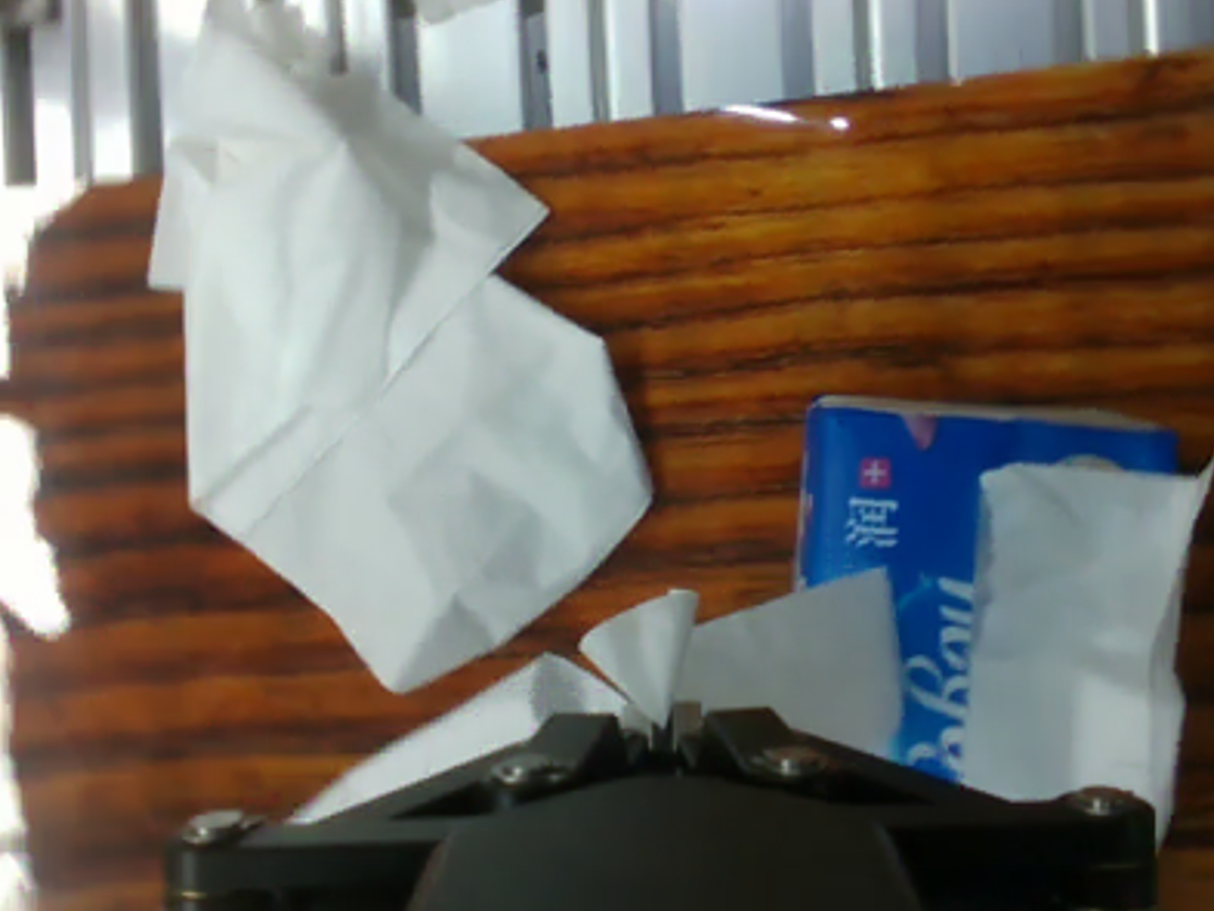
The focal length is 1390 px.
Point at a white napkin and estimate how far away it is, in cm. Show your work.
Location: (418, 467)
Edge pixels: (168, 170), (592, 566)
Apparent span = √((592 − 168)² + (566 − 170)²) = 580 px
Real span ≈ 17.3 cm
Distance = focal length × real span ÷ apparent span = 1390 × 17.3 ÷ 580 = 41.5 cm
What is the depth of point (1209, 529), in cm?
40.4
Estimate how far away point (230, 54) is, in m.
0.38
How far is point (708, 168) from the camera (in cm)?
41.3
